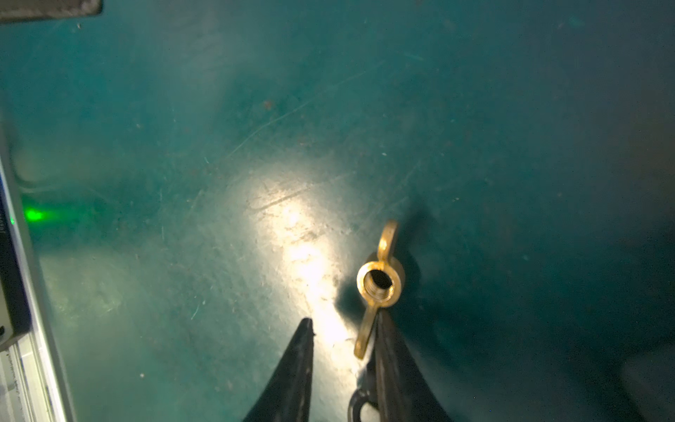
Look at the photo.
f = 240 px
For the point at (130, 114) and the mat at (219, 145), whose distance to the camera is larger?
The point at (130, 114)
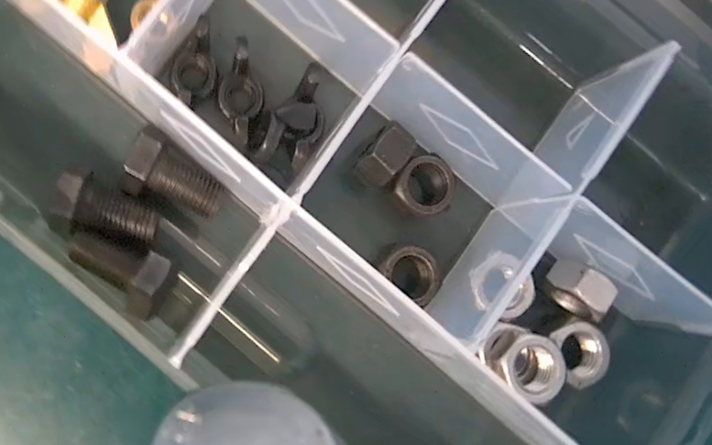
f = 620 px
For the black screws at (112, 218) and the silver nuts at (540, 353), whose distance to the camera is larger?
The silver nuts
